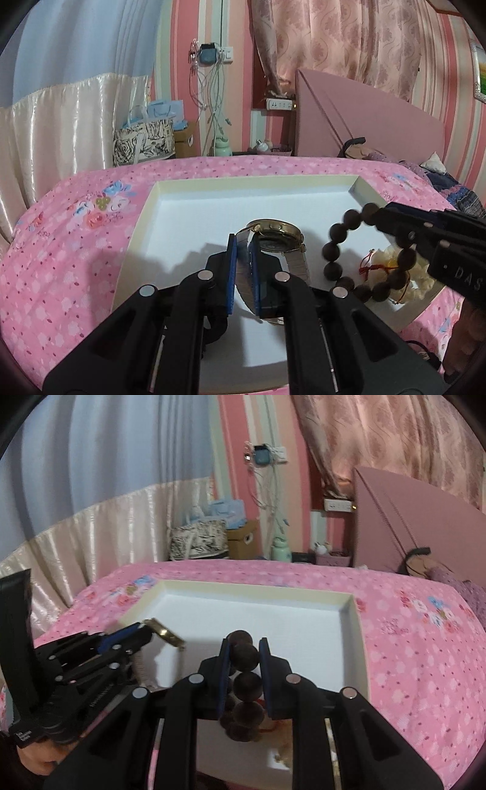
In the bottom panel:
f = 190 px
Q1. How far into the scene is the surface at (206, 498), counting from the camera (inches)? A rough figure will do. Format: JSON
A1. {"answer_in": 39}

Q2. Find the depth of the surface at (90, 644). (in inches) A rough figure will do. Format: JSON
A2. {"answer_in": 5}

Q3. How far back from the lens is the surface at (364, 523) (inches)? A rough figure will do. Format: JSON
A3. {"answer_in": 28}

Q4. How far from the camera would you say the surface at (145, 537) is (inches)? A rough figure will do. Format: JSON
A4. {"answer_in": 23}

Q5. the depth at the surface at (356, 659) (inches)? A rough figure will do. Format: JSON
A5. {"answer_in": 7}

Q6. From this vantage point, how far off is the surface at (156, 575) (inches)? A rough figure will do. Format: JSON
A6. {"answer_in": 16}

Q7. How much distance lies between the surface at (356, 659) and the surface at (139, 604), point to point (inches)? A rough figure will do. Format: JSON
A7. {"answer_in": 13}

